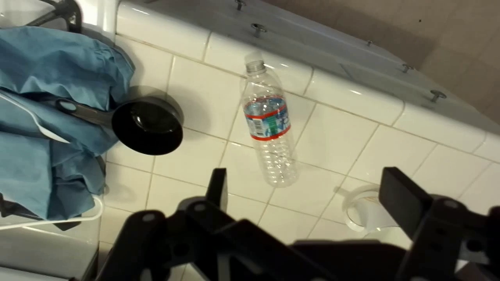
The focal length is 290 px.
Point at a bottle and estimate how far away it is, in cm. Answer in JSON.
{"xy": [269, 120], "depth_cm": 39.5}
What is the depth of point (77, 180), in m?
0.483
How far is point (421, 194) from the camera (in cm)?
12.6
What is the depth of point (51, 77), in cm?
37.5
